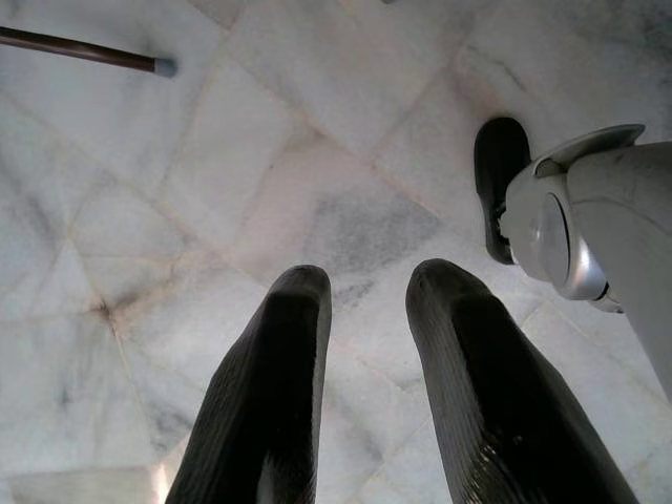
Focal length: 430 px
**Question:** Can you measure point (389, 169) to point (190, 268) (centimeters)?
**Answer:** 37.0

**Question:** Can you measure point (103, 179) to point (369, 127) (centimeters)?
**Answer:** 45.9

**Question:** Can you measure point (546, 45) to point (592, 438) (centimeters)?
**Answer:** 63.6

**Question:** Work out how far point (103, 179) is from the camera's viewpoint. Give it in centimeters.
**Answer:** 72.2

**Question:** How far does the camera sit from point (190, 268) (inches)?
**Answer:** 28.5

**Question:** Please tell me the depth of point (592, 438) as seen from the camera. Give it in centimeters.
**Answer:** 6.0

